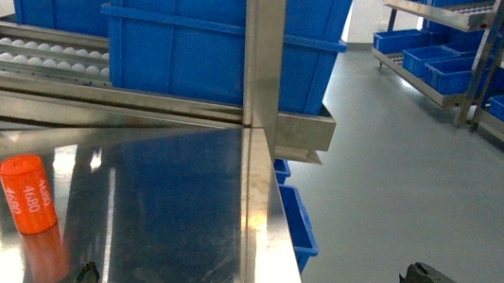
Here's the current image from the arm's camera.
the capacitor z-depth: 16.6 inches
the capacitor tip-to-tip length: 3.7 inches
